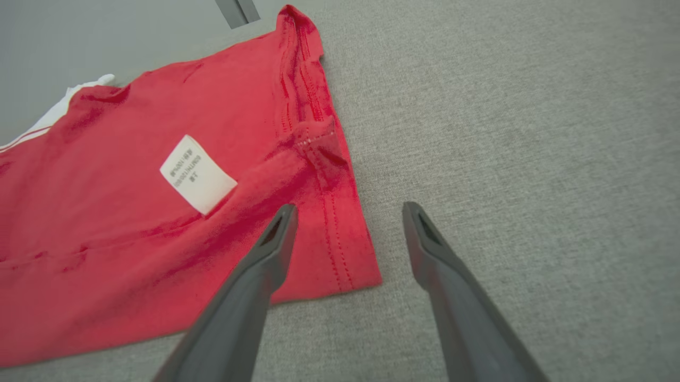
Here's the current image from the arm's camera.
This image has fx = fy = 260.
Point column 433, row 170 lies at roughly 13.6 centimeters from the camera.
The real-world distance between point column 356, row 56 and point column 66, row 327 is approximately 25.3 centimeters.
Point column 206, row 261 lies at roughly 13.2 centimeters from the camera.
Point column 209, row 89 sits 22.3 centimeters from the camera.
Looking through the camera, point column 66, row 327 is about 13.2 centimeters away.
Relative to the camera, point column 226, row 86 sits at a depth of 22.1 centimeters.
